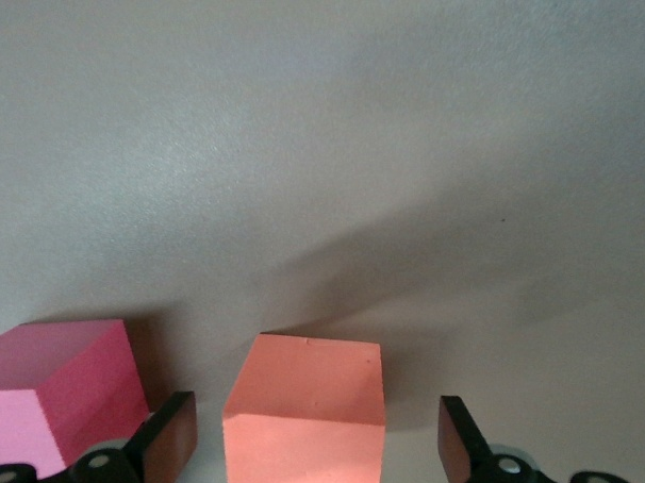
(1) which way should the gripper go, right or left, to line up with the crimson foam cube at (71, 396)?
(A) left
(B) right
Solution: A
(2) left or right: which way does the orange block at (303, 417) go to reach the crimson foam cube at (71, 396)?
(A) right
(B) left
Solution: B
